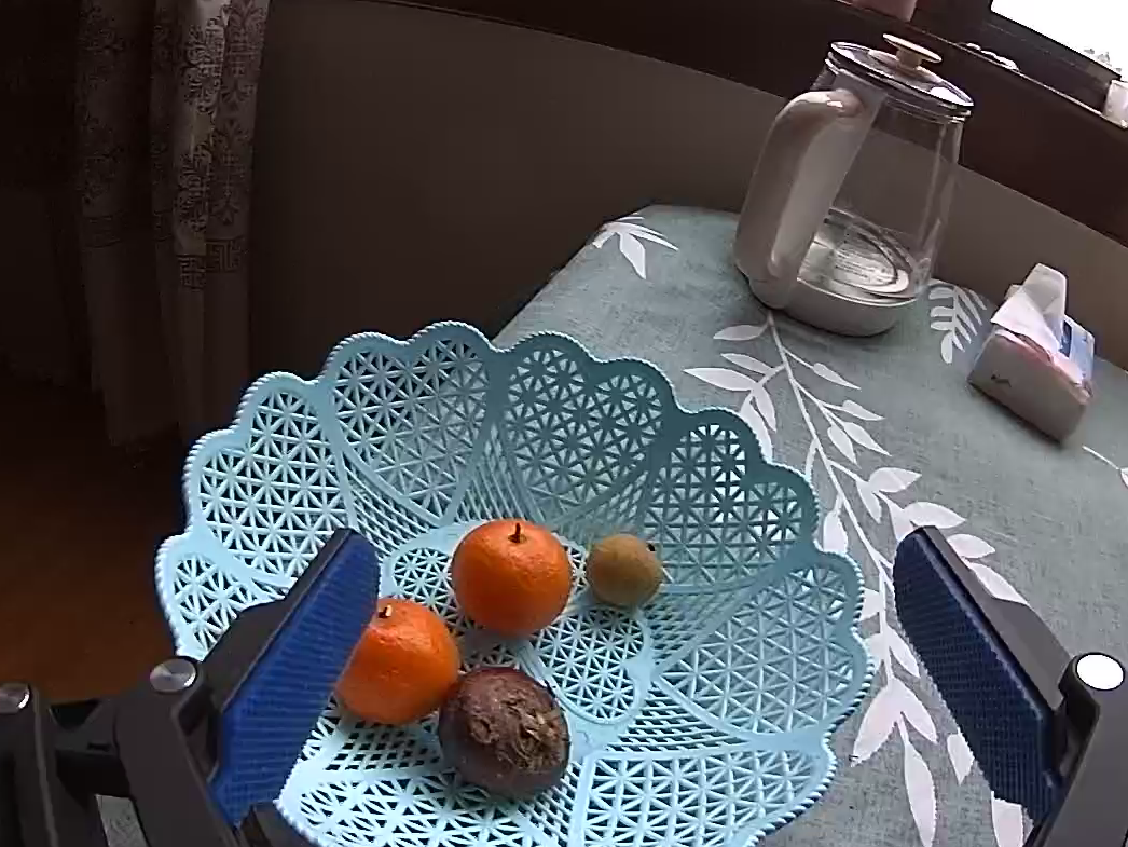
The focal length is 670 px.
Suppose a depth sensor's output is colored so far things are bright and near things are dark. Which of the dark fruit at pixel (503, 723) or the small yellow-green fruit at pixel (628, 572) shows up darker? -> The dark fruit.
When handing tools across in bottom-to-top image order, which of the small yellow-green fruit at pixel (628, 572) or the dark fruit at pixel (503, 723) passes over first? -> The dark fruit.
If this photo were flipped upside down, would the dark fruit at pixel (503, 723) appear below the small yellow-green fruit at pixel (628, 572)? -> No.
